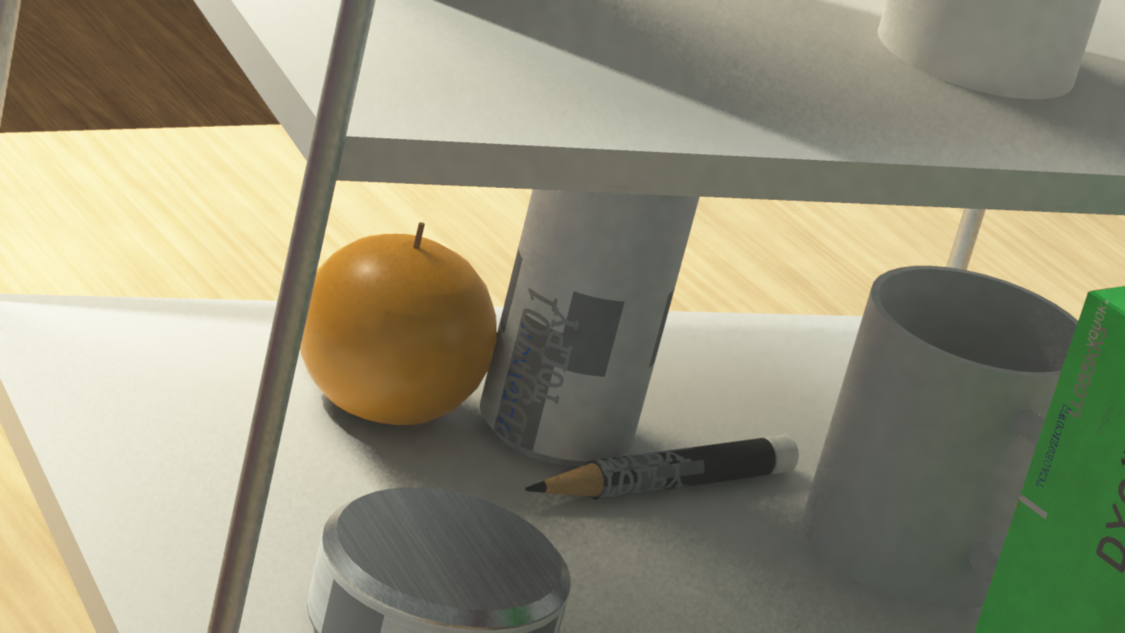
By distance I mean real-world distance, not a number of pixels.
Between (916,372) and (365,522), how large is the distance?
21.5 cm

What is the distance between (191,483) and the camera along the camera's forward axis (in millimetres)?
1127

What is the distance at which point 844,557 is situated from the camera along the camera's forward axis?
46.31 inches

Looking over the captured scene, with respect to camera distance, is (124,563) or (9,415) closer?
(124,563)

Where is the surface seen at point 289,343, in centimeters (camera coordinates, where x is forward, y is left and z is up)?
(89.4, 7.7, -0.8)

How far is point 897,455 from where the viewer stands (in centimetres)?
115.2

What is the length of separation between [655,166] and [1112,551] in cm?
18.8

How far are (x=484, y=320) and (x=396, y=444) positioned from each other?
58 mm

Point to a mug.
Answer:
(935, 432)

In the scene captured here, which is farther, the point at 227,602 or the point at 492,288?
the point at 492,288

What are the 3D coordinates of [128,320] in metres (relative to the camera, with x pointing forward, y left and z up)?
(1.228, 0.169, -0.002)

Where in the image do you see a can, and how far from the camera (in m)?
[435,568], 1.043 m

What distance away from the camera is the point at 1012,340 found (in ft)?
3.96

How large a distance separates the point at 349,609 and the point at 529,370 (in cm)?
17.9

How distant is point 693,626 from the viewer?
1.12 meters

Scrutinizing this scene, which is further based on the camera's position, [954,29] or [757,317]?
[757,317]

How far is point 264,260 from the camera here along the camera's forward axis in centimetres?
133.6

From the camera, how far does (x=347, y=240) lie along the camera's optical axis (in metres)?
1.37

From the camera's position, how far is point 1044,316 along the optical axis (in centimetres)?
119.7
